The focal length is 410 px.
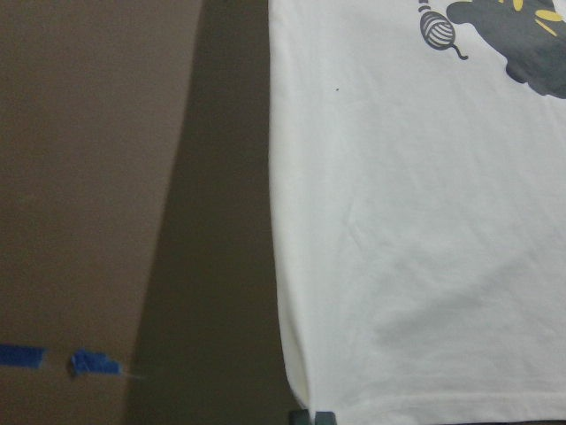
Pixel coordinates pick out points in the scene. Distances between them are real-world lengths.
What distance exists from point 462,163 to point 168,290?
21.9cm

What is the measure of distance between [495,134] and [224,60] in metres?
0.208

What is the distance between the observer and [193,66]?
0.796ft

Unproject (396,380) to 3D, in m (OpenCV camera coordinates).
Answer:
(0.066, 0.097, 0.241)

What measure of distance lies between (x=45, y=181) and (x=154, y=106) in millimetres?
69

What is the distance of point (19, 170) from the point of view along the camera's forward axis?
0.672 feet

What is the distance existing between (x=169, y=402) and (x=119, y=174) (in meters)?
0.122

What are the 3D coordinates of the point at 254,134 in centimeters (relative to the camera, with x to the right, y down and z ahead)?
(-1.8, -4.9, 25.0)

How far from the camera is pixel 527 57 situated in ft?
1.079

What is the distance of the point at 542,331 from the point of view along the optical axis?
0.284 m

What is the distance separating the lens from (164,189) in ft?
0.748

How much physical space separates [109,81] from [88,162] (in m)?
0.047

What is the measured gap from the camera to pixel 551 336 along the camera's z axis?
285 millimetres

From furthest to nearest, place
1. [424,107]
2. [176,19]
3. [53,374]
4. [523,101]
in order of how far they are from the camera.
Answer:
[523,101] → [424,107] → [176,19] → [53,374]

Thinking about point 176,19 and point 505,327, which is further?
point 505,327

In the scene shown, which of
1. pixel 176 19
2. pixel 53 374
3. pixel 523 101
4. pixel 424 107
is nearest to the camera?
pixel 53 374

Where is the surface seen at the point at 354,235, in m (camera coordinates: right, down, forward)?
(0.044, 0.013, 0.256)

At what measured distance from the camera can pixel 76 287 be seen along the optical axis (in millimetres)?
207

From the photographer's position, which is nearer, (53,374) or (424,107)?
(53,374)

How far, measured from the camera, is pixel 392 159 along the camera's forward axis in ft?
0.908

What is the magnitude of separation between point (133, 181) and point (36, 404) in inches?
4.61

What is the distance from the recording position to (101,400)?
0.202 meters

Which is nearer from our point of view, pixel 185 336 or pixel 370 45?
pixel 185 336
